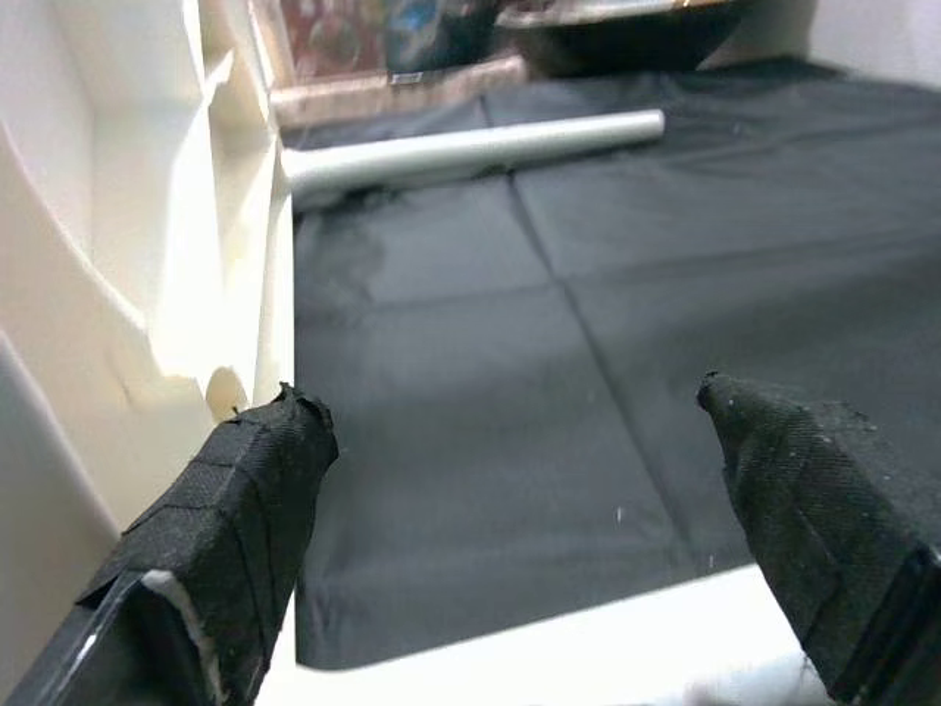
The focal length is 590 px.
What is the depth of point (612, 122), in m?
0.567
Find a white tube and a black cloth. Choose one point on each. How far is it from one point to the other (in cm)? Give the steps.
White tube: pixel (475, 150), depth ~ 54.6 cm
Black cloth: pixel (510, 334), depth ~ 32.6 cm
Offset across the image ~ 17.8 cm
Depth offset = 54.6 - 32.6 = 22.0 cm
Total distance = sqrt(offset across the image**2 + depth offset**2) = sqrt(17.8**2 + 22.0**2) = 28.3 cm
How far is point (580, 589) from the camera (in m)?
0.193
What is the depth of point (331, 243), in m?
0.463
